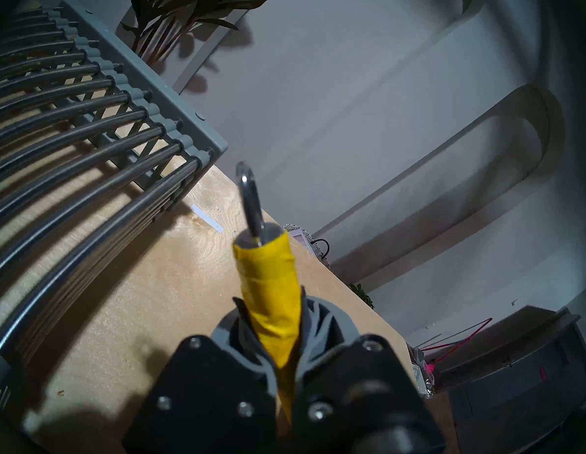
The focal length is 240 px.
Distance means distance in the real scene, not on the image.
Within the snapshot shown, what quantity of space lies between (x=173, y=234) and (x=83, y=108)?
130 mm

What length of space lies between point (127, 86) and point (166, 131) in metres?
0.043

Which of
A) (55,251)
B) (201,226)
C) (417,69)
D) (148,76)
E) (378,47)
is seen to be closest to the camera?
(55,251)

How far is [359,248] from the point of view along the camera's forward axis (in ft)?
6.680

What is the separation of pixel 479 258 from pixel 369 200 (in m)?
1.054

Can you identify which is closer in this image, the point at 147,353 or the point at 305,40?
the point at 147,353

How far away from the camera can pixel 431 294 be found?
6.637ft

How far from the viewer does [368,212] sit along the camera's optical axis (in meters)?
1.835

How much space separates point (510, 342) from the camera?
2.745m

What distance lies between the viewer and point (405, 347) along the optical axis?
51.4 centimetres

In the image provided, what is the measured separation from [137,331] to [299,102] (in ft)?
5.047

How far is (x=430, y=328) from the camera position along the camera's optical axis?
2.633m

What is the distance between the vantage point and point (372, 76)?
131.9 centimetres

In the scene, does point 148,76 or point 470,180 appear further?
point 470,180

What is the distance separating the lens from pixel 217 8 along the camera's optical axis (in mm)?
973

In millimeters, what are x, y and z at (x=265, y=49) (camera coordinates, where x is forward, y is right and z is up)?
(1273, -157, 1025)

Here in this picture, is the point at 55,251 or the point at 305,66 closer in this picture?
the point at 55,251

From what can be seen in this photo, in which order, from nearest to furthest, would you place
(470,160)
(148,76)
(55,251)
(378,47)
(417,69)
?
(55,251), (148,76), (417,69), (378,47), (470,160)

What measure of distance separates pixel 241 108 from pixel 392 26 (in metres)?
1.008

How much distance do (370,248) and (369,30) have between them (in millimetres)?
1552

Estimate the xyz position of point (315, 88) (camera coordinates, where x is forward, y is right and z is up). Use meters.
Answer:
(1.381, 0.134, 0.830)

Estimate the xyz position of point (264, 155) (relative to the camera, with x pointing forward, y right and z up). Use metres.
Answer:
(1.628, -0.196, 0.492)

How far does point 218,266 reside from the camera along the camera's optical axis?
0.783ft
